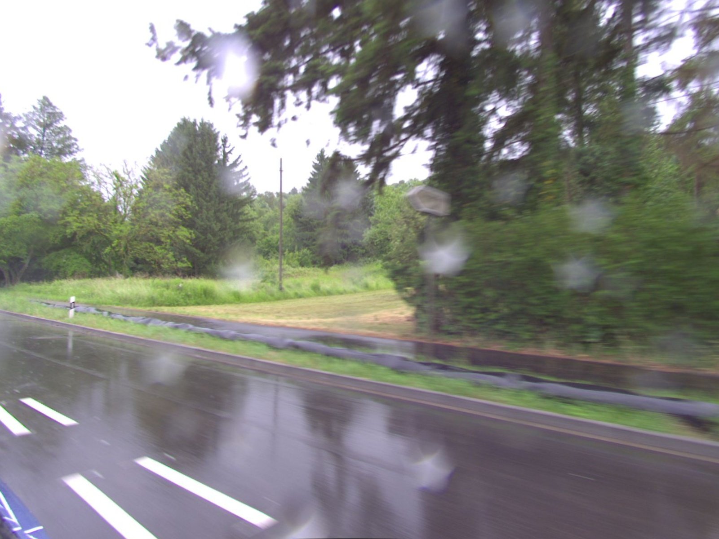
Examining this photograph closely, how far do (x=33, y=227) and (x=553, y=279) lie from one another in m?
43.8

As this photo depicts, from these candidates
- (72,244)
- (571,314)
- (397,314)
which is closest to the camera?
(571,314)

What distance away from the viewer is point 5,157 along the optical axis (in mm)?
49993

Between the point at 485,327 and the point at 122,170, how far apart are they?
144 feet

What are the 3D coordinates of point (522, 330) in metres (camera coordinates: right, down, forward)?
(3.26, 1.19, 9.01)

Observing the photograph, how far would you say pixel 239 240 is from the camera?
60.6 meters

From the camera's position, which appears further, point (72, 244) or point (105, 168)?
point (72, 244)

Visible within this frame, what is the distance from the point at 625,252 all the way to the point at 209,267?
171ft

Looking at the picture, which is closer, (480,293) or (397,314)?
(480,293)

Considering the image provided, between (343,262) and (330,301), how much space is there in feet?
153

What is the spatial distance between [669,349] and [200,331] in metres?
9.77

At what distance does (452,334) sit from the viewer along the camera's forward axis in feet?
33.0

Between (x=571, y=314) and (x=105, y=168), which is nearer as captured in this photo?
(x=571, y=314)

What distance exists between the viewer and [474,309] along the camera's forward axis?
9.61 m

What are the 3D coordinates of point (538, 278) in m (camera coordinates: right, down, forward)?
(3.41, 0.16, 8.60)

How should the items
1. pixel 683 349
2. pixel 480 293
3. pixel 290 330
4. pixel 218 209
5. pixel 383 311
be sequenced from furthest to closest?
pixel 218 209 → pixel 383 311 → pixel 290 330 → pixel 480 293 → pixel 683 349

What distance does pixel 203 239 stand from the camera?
53943 millimetres

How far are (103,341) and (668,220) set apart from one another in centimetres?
1471

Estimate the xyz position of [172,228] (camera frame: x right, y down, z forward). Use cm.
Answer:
(-1987, -421, 4718)

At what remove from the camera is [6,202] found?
39.7 meters

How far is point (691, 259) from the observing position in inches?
287

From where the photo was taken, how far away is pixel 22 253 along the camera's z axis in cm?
4003

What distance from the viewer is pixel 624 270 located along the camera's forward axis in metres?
8.15
